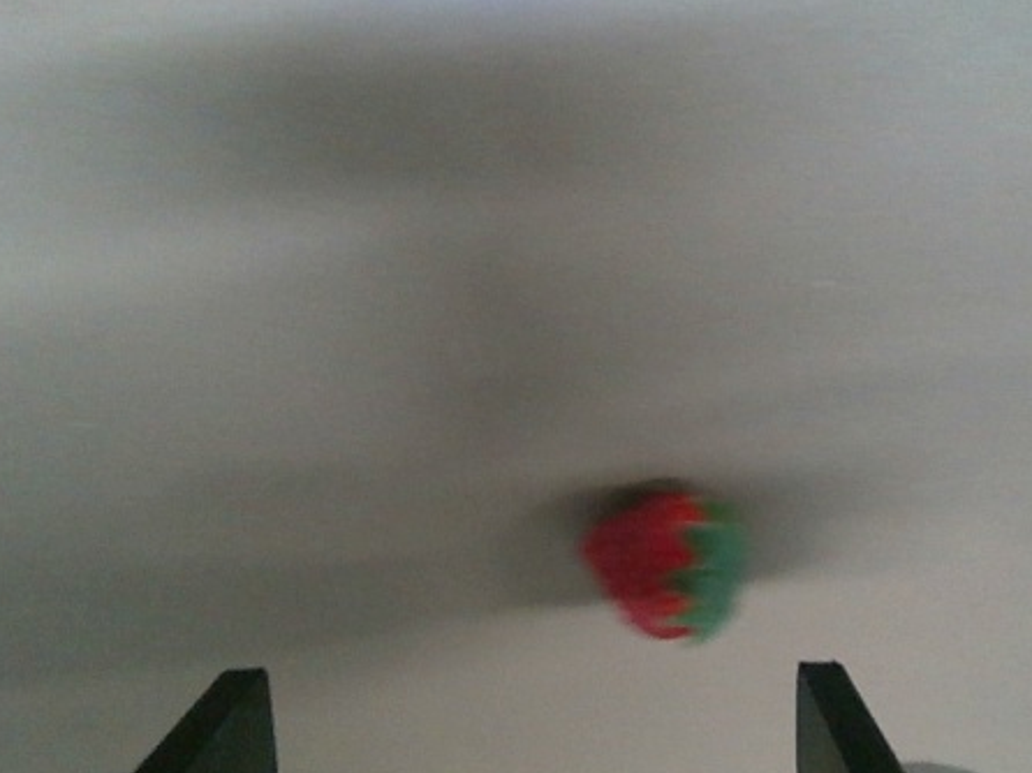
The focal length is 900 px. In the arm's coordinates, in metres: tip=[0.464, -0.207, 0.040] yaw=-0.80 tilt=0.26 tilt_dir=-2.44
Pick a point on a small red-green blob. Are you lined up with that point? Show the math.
Small red-green blob: at (667, 556)
Going straight down, the gripper lands at: (552, 572)
Error right in the picture ≈ 0.026 m
Error up in the picture ≈ 0.012 m
Picture right, in the arm's axes = (cos(yaw), sin(yaw)) = (cos(-0.80), sin(-0.80)) = (0.697, -0.717)
Picture up, in the arm's axes = (-sin(yaw), cos(yaw)) = (0.717, 0.697)
Move = error right · picture right + error up · picture up = 0.026 · (0.697, -0.717) + 0.012 · (0.717, 0.697) = (0.027, -0.010) m
Goal = tip + move = (0.464, -0.207) + (0.027, -0.010) = (0.491, -0.217) m
Distance to move = √(0.027² + (-0.010)²) = 0.029 m
Lined up (within 0.02 m)? 0.029 ≥ 0.02, so no
